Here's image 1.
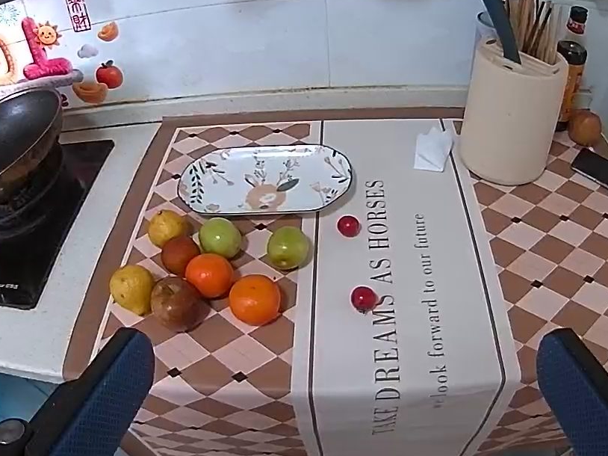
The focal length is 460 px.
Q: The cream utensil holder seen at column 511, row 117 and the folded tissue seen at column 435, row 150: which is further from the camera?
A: the folded tissue
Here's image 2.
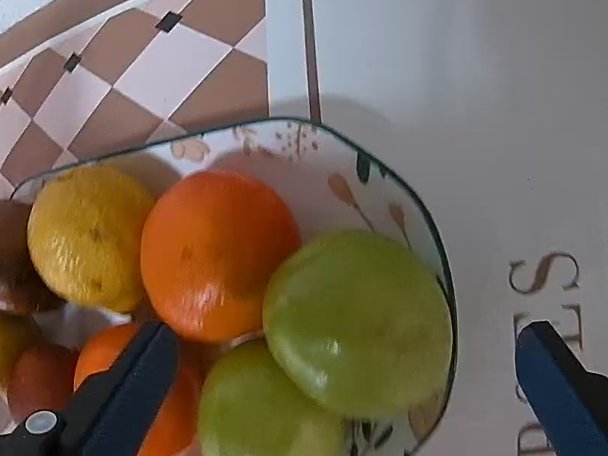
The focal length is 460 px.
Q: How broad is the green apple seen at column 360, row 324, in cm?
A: 5.1 centimetres
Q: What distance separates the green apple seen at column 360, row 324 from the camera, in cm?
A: 11.7 centimetres
